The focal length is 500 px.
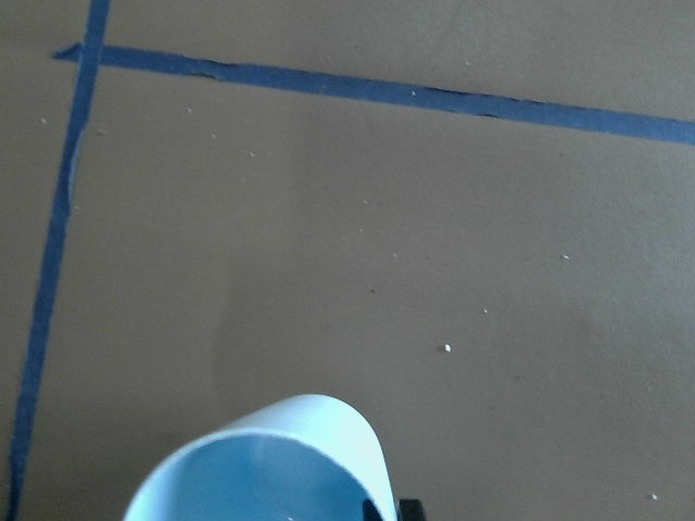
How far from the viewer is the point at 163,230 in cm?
23.5

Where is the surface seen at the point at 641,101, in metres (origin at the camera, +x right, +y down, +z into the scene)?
(0.130, -0.070, 0.223)

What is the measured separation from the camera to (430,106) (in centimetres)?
23.0

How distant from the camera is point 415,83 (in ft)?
0.757

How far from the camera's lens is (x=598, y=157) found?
0.734ft

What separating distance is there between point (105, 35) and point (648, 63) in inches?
9.96

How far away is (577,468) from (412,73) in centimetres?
19.0

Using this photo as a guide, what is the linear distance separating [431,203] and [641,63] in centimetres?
11.2

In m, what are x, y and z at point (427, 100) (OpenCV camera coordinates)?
(0.036, -0.073, 0.230)

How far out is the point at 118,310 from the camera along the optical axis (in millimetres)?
235

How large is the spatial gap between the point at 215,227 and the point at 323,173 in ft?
0.184

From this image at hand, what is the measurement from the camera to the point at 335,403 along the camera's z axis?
221 mm

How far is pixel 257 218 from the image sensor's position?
0.233 m

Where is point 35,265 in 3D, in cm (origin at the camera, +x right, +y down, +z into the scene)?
(-14.9, 0.3, 23.9)

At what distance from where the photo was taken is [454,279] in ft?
0.740

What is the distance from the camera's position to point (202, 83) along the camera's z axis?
23.7 cm

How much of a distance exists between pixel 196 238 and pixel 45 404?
106 millimetres

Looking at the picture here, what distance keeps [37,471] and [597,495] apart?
10.01 inches
